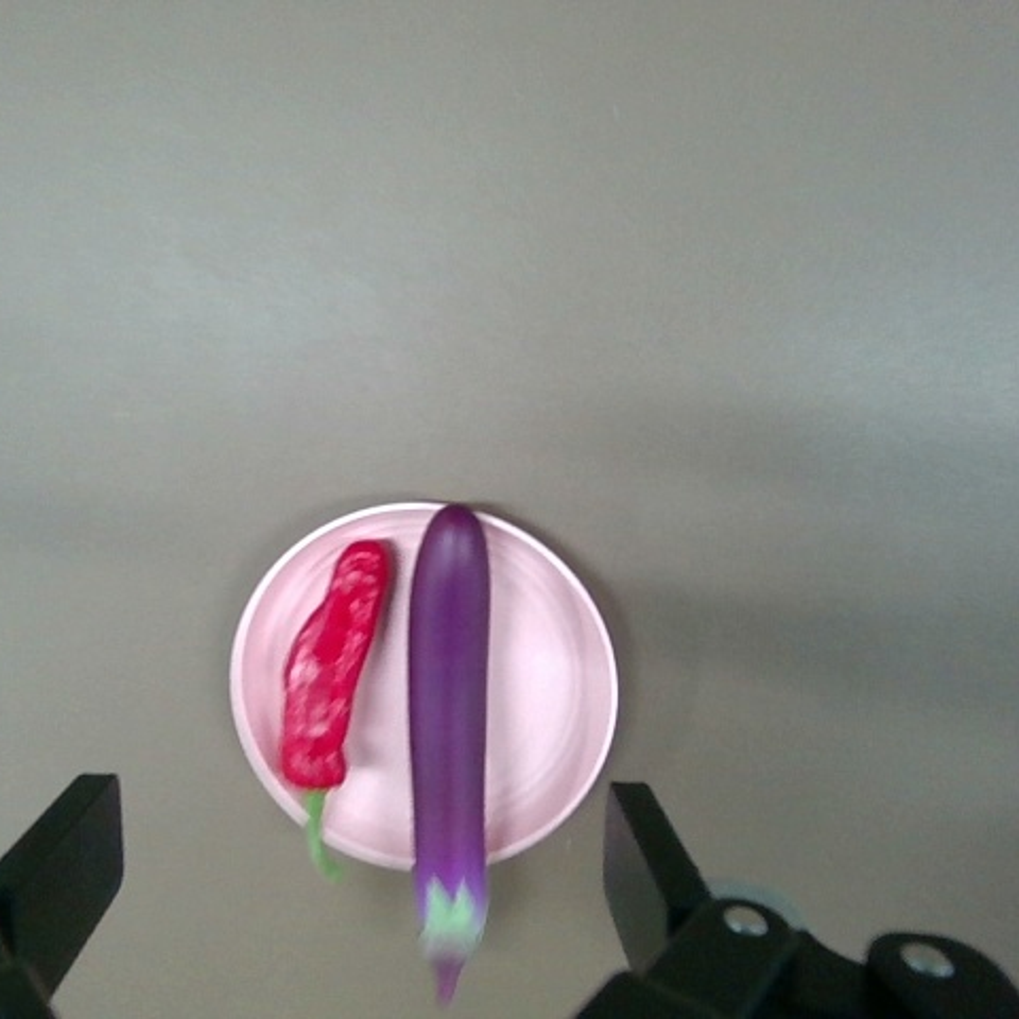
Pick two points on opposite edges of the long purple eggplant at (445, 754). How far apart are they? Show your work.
Physical size ≈ 3.6 cm
Opposite edges: (411, 754), (484, 754)
Size in pixels = 484 - 411 = 73 px
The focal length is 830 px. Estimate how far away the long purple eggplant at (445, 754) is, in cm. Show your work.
Distance from the camera = focal length * physical size / size in pixels = 830 * 3.6 / 73 = 40.9 cm
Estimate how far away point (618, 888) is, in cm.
14.0
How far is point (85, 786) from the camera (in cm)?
14.2
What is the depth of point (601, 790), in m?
0.443
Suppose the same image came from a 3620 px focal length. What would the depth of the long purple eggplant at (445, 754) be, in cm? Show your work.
Distance from the camera = focal length * physical size / size in pixels = 3620 * 3.6 / 73 = 178.5 cm
